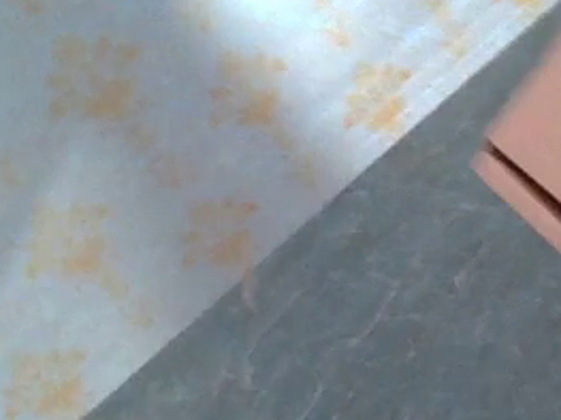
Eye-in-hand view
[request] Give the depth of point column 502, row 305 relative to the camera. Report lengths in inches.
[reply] Looks like 16.7 inches.
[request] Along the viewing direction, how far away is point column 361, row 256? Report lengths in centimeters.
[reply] It's roughly 52.1 centimeters from the lens.
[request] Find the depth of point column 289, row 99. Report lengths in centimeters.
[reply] The camera is 55.6 centimeters from point column 289, row 99.
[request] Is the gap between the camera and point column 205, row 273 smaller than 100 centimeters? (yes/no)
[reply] Yes.
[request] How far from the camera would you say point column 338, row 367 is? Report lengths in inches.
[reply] Point column 338, row 367 sits about 18.0 inches away.
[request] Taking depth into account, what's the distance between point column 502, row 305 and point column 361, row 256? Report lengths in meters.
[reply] Best guess: 0.118 meters.
